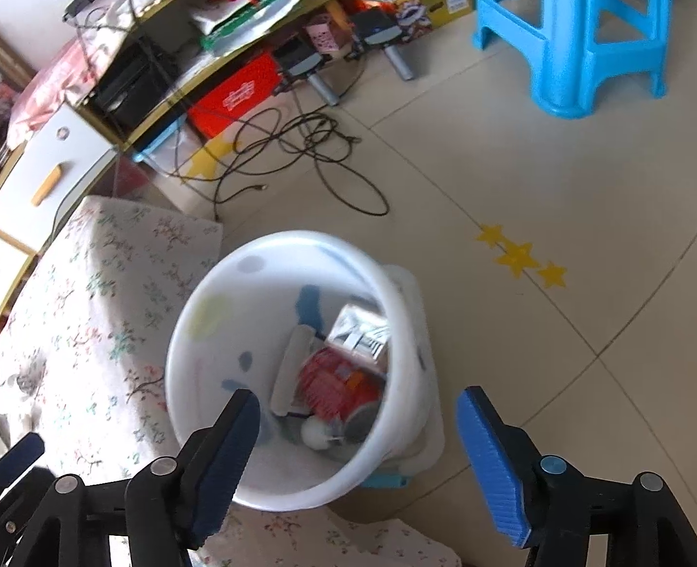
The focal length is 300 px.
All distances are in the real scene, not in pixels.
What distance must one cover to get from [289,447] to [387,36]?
30.07 inches

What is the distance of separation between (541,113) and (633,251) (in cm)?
32.3

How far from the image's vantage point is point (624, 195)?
0.401 meters

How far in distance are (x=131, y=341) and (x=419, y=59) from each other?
83.1cm

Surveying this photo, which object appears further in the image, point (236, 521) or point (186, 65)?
point (186, 65)

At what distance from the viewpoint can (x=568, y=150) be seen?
464 mm

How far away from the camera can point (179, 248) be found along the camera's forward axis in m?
0.409

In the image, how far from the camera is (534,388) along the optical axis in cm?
36.8

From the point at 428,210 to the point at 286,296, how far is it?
311 mm

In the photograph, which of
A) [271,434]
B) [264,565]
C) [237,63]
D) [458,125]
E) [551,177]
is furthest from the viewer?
[237,63]

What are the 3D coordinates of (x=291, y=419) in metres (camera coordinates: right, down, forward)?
(-0.058, 0.136, 0.309)

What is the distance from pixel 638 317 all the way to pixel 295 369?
476mm

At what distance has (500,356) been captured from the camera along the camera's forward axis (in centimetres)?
40.1

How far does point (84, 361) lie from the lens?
0.261 metres

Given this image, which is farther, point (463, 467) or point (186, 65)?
point (186, 65)

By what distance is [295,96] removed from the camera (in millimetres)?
743

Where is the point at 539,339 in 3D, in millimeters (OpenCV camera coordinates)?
(260, 75, 389)

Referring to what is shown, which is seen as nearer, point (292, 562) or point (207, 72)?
point (292, 562)

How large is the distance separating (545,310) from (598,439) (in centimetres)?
20.1

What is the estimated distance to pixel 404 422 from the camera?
0.182 m

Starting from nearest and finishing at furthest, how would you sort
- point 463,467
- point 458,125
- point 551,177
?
point 463,467, point 551,177, point 458,125

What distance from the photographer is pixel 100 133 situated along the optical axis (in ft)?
1.874

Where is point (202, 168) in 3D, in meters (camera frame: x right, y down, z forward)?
(-0.372, -0.294, 0.747)
